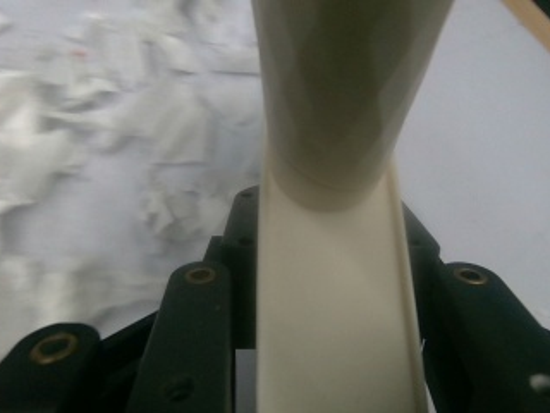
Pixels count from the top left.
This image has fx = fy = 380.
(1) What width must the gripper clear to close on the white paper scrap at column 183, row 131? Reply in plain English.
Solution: Somewhere near 2.1 centimeters.
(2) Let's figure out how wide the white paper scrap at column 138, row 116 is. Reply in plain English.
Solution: Roughly 1.3 centimeters.
